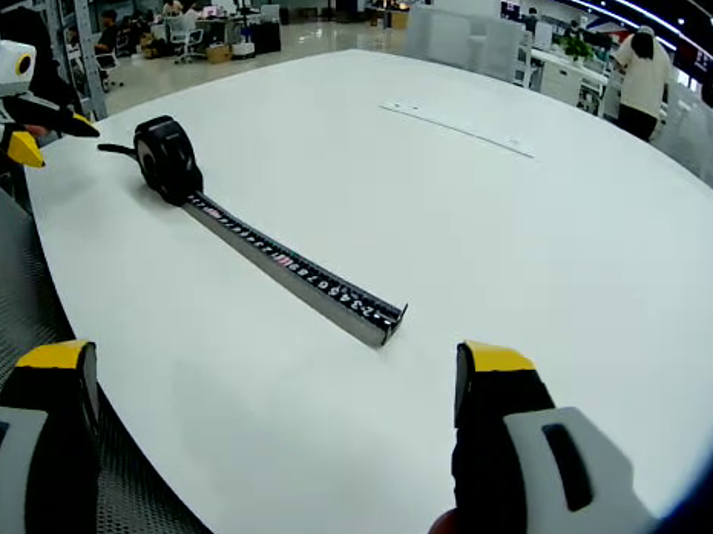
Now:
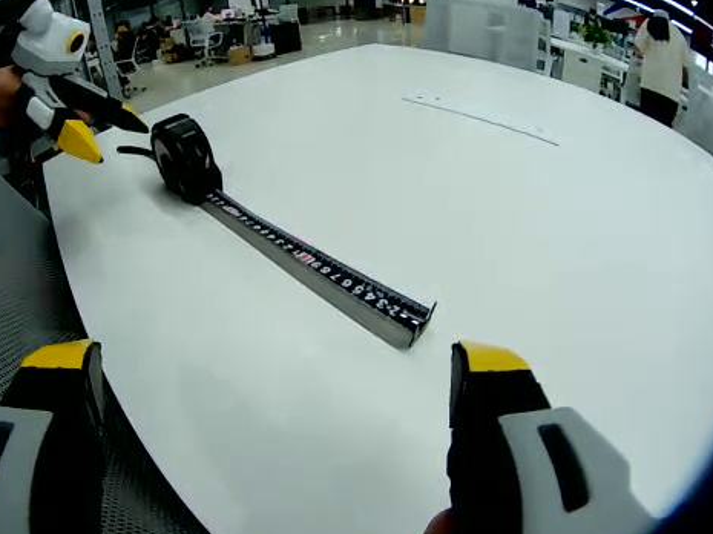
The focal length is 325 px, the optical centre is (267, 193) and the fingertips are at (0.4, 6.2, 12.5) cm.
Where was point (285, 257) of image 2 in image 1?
[265, 258]
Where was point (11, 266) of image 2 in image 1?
out of view
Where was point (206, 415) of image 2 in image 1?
[193, 412]
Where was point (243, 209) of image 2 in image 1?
[223, 211]
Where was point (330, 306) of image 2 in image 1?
[307, 306]
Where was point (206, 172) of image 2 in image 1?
[187, 174]
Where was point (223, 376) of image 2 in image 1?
[207, 374]
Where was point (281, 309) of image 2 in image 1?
[260, 308]
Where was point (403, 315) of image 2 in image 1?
[376, 315]
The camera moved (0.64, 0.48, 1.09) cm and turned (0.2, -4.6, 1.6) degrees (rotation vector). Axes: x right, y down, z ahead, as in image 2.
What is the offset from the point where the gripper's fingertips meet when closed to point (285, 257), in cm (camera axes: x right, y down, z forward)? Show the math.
Match in image 1: (265, 258)
Lens distortion: small
With the camera's turn undone = (265, 258) rotated by (-0.2, 4.6, -1.6) degrees = (293, 259)
Disparity in x = 293 - 285 = 8 px, too small to triangulate
Estimated depth ≈ 25.0 cm
Right of the camera = (x - centre x) * depth / focal length = (285 - 267) * 25.0 / 325 = 1.4 cm
Down from the camera = (y - centre y) * depth / focal length = (257 - 193) * 25.0 / 325 = 4.9 cm
Offset = (right, down, depth) - fingertips = (1.4, 4.9, 25.0) - (0.4, 6.2, 12.5) = (1.0, -1.3, 12.5) cm
Is that point where the fingertips would close? no
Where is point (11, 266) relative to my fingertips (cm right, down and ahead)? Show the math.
Match in image 1: out of view, so can't triangulate
Estimated depth ≈ 21.9 cm
Right of the camera ≈ -22.9 cm
Down from the camera ≈ 6.5 cm
Offset = (right, down, depth) - fingertips = (-22.9, 6.5, 21.9) - (0.4, 6.2, 12.5) = (-23.3, 0.3, 9.4) cm
Is that point where the fingertips would close? no
